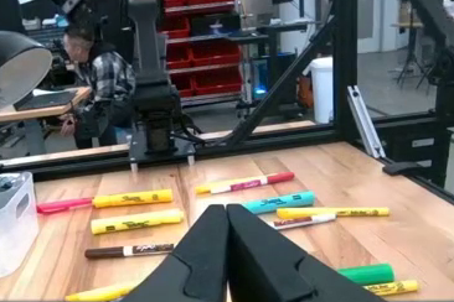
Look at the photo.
Measuring each object's horizontal distance from the right edge of the image, which is closer, the blue marker seen at (300, 199) or the yellow marker seen at (151, 219)?
the blue marker
If the picture were gradually cropped from its left side, which of the blue marker seen at (300, 199) or the yellow marker seen at (151, 219) would survive longer?
the blue marker
